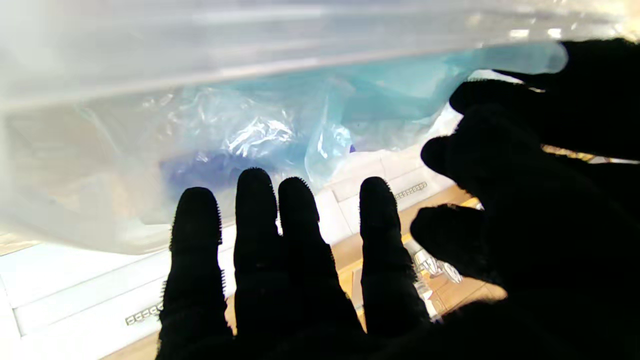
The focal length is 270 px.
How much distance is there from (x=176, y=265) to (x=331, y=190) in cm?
29.6

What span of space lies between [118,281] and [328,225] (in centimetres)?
24.3

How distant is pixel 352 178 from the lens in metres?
0.408

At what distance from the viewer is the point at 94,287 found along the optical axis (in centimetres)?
27.2

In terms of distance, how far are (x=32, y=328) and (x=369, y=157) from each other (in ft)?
1.398

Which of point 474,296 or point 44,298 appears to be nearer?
point 44,298

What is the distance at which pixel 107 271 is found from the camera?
278mm

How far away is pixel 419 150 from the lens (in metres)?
0.463

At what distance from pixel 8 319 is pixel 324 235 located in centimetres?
32.3

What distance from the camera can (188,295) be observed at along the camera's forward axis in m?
0.096

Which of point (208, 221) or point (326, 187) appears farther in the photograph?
point (326, 187)

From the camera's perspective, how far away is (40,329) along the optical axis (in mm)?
251

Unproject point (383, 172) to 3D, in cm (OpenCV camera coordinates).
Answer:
(10.0, -1.1, 42.9)

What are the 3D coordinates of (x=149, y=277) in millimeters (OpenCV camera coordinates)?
(-182, 105, 290)

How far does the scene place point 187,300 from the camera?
0.312 feet

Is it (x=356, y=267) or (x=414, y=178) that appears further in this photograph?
(x=414, y=178)

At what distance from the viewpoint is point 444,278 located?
380 mm

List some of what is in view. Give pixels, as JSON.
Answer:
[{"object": "bubble film", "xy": [279, 125]}]
